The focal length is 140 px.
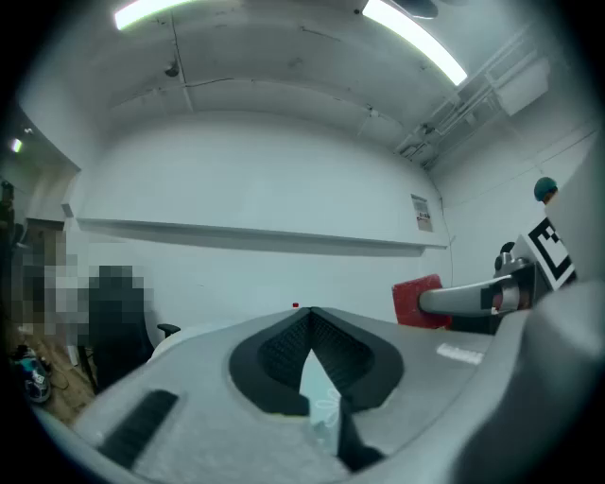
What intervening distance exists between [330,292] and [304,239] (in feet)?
1.860

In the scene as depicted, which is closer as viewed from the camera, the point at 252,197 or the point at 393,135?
the point at 252,197

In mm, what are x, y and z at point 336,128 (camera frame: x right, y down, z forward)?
(440, -1573, 1657)

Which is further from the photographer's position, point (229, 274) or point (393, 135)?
point (393, 135)

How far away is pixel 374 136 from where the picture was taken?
172.8 cm

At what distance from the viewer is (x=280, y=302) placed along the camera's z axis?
1188 millimetres

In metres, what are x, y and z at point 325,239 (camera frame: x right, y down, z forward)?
(0.213, -0.014, 1.415)

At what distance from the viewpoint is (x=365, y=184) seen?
1516mm

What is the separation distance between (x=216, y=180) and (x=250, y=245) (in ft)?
2.239

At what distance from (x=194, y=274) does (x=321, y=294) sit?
3.863 ft

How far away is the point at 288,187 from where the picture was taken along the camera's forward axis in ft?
4.189

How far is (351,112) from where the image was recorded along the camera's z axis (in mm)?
1408

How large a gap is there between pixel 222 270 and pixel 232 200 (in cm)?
61.4

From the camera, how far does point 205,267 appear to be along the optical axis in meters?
1.101

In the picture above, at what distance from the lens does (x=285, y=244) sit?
1311 millimetres

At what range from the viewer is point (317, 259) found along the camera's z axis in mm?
1352

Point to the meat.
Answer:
(413, 300)
